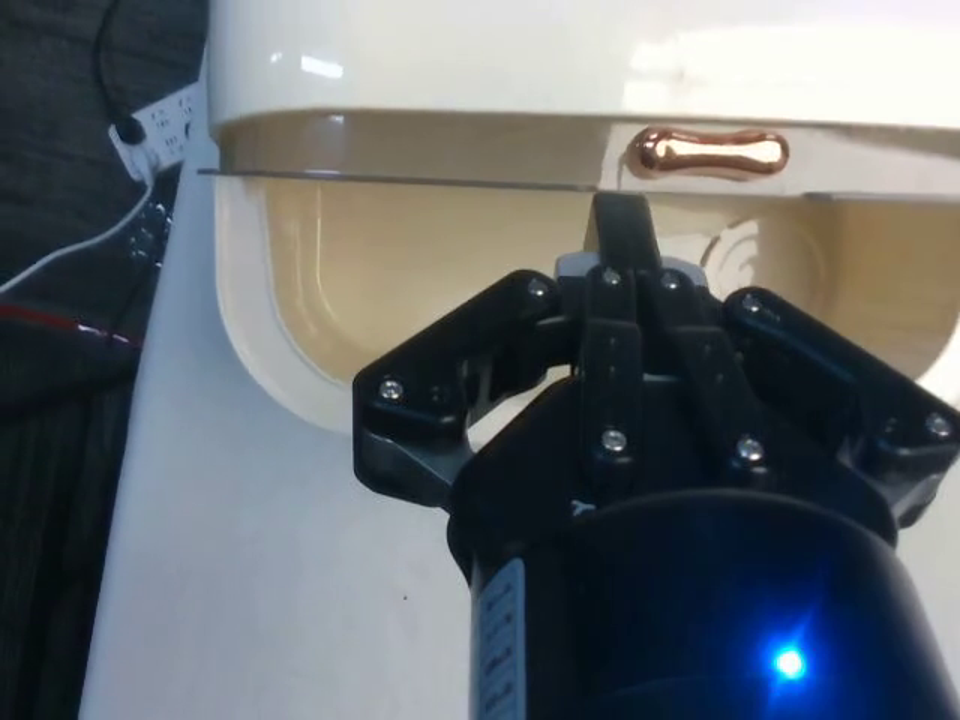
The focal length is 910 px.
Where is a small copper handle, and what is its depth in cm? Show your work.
Position in the image: (662, 150)
Edge pixels: (627, 153), (788, 155)
Apparent size = sqrt((788 - 627)^2 + (155 - 153)^2) = 161 px
Actual size ≈ 4.7 cm
Depth = focal length * actual size / apparent size = 910 * 4.7 / 161 = 26.6 cm
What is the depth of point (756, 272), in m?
0.53
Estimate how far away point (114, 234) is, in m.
1.31
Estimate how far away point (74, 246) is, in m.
1.22
